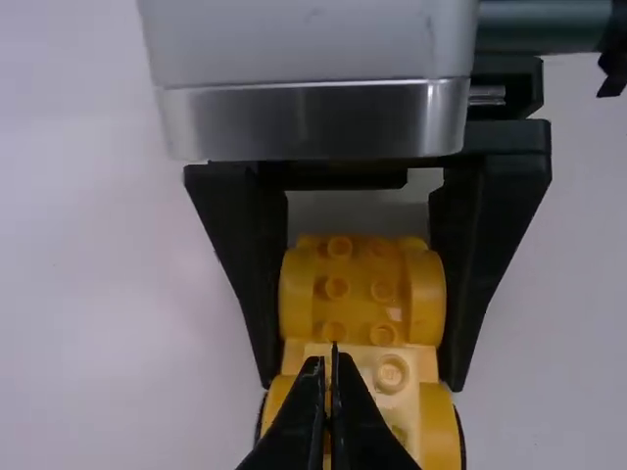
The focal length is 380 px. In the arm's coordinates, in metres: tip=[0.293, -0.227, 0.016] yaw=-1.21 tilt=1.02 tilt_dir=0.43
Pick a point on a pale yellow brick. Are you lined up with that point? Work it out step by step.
Pale yellow brick: pixel (389, 369)
Going straight down, the gripper lands at: (341, 410)
Error right in the image ≈ 0.017 m
Error up in the image ≈ 0.006 m
Image right, in the arm's axes = (cos(yaw), sin(yaw)) = (cos(-1.21), sin(-1.21)) = (0.353, -0.936)
Image up, in the arm's axes = (-sin(yaw), cos(yaw)) = (0.936, 0.353)
Move = error right × image right + error up × image up = 0.017 × (0.353, -0.936) + 0.006 × (0.936, 0.353) = (0.012, -0.014) m
New position = tip + move = (0.293, -0.227) + (0.012, -0.014) = (0.305, -0.241) m
Distance to move = √(0.012² + (-0.014)²) = 0.018 m
Lined up (within 0.02 m)? 0.018 < 0.02, so yes
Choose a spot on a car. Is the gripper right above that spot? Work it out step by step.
Car: pixel (364, 302)
Going straight down, the gripper lands at: (341, 410)
Error right in the image ≈ 0.011 m
Error up in the image ≈ 0.030 m
Image right, in the arm's axes = (cos(yaw), sin(yaw)) = (cos(-1.21), sin(-1.21)) = (0.353, -0.936)
Image up, in the arm's axes = (-sin(yaw), cos(yaw)) = (0.936, 0.353)
Move = error right × image right + error up × image up = 0.011 × (0.353, -0.936) + 0.030 × (0.936, 0.353) = (0.032, 0.000) m
New position = tip + move = (0.293, -0.227) + (0.032, 0.000) = (0.325, -0.227) m
Distance to move = √(0.032² + 0.000²) = 0.032 m
Lined up (within 0.02 m)? 0.032 ≥ 0.02, so no
